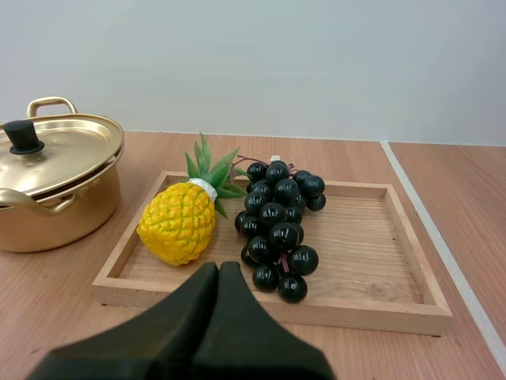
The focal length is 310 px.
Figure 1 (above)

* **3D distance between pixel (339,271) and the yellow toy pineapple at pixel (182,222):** 5.4 inches
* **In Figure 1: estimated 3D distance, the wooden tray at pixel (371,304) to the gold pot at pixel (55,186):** 10.1 inches
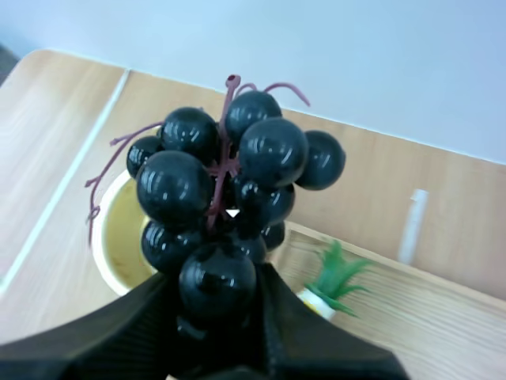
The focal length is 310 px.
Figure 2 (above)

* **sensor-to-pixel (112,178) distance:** 16.4 inches
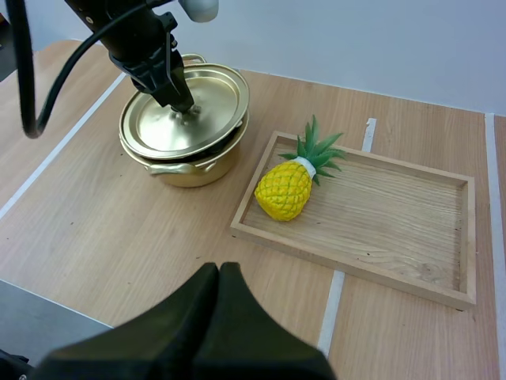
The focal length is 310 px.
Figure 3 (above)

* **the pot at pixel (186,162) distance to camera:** 13.5 inches
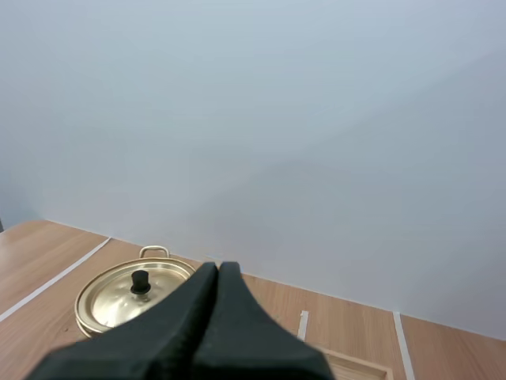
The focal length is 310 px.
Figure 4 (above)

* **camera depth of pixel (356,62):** 17.3 inches
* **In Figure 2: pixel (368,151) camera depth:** 14.4 inches
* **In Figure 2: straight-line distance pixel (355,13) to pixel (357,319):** 11.0 inches
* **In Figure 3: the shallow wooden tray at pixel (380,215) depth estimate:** 14.6 inches
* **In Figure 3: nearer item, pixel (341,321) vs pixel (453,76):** pixel (341,321)
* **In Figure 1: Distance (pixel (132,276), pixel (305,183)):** 6.8 inches
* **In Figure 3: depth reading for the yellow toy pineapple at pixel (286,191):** 13.0 inches
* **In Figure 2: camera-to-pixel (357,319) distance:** 12.0 inches
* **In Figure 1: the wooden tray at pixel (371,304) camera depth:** 8.6 inches
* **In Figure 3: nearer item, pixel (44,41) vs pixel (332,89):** pixel (332,89)
